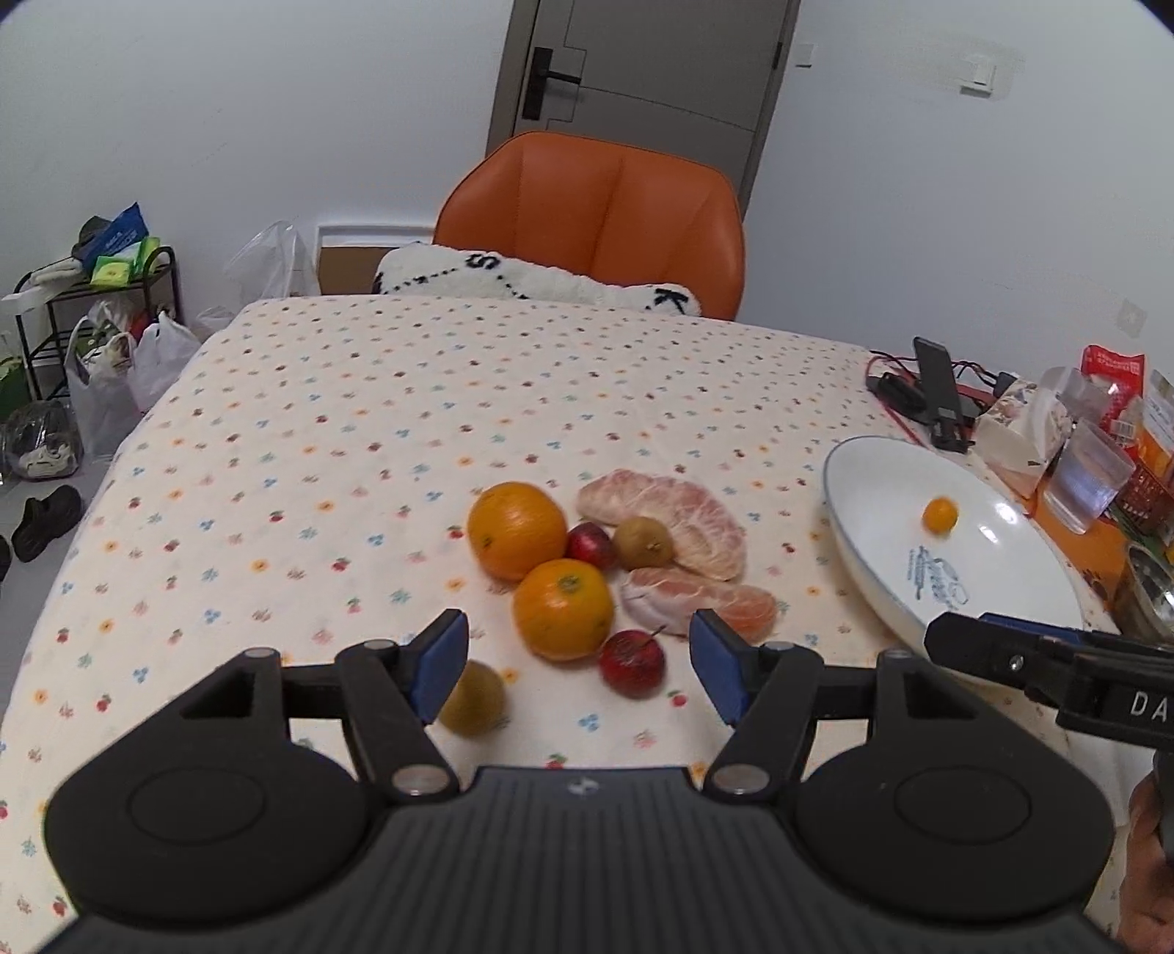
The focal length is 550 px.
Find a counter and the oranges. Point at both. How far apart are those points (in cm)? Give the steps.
Counter: pixel (294, 441), depth ~ 27.9 cm
Oranges: pixel (562, 610), depth ~ 19.2 cm
Gap across the image ~ 17.1 cm
Depth gap = 27.9 - 19.2 = 8.7 cm
Distance = sqrt(gap across the image**2 + depth gap**2) = sqrt(17.1**2 + 8.7**2) = 19.2 cm
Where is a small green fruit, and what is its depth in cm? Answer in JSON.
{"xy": [474, 698], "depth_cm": 17.0}
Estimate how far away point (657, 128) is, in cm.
143.0
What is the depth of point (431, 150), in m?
1.350
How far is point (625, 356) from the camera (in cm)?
43.9
